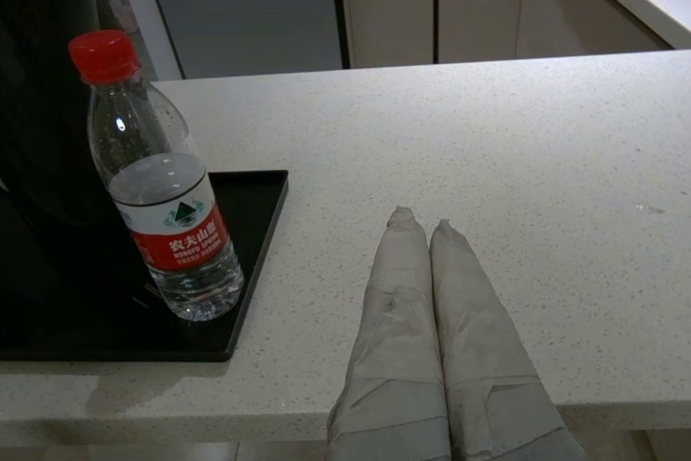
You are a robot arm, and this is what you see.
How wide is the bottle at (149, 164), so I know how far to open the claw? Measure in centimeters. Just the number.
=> 6.0
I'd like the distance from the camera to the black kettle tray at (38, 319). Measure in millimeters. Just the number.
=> 404
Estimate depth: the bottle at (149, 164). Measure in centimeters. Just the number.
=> 30.1
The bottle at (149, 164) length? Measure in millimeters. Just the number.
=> 208
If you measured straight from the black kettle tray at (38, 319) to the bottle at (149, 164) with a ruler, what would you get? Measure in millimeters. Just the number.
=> 207
